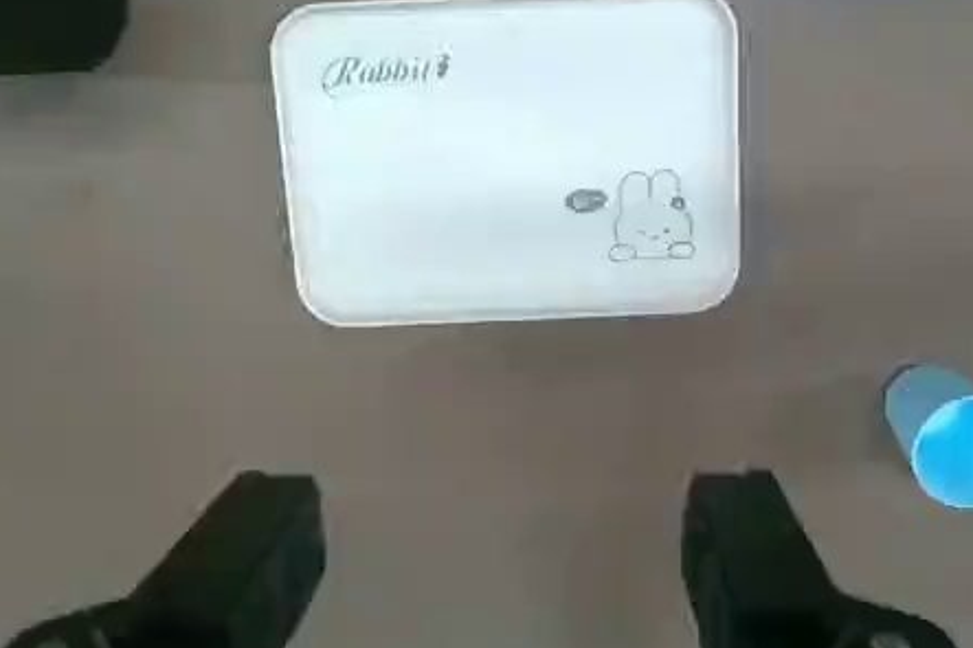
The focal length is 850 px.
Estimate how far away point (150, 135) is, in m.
0.581
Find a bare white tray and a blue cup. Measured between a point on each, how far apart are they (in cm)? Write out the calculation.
Bare white tray: pixel (504, 154), depth ≈ 58.0 cm
Blue cup: pixel (958, 438), depth ≈ 53.6 cm
Difference in the image plane ≈ 34.4 cm
Depth difference = 58.0 - 53.6 = 4.4 cm
Distance = √(difference in the image plane² + depth difference²) = √(34.4² + 4.4²) = 34.7 cm
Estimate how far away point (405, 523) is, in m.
0.638
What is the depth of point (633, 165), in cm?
58.1
